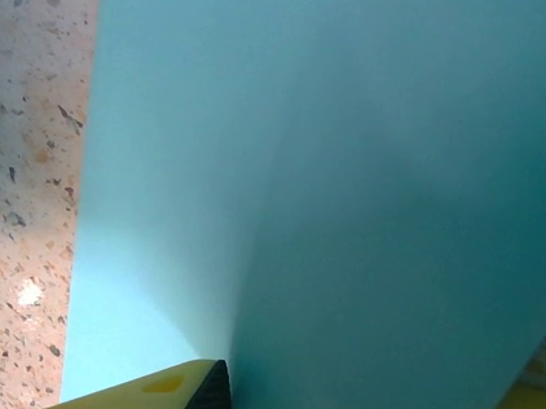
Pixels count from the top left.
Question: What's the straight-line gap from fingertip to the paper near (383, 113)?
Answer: roughly 51 millimetres

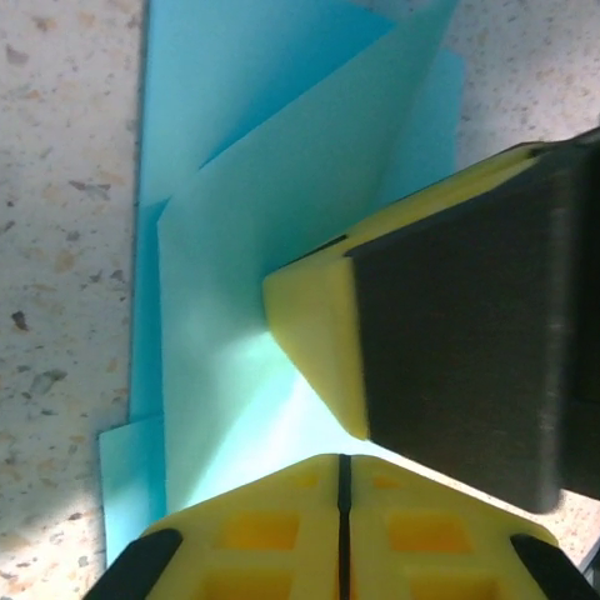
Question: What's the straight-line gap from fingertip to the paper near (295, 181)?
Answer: roughly 67 millimetres

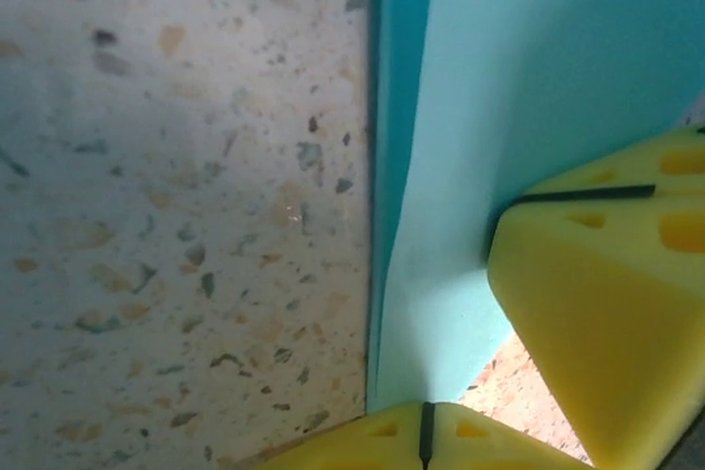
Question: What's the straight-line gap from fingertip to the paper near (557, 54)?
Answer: roughly 67 millimetres

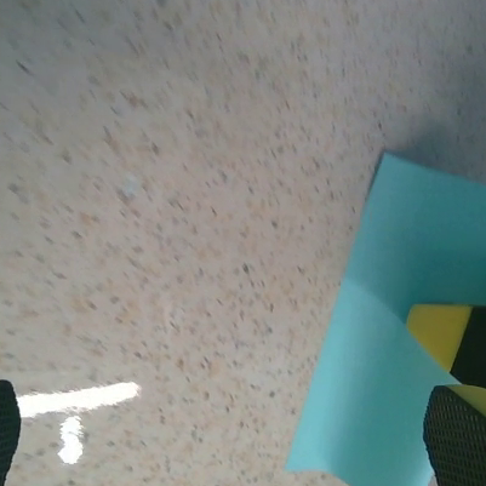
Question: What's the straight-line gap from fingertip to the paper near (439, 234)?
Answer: roughly 218 millimetres

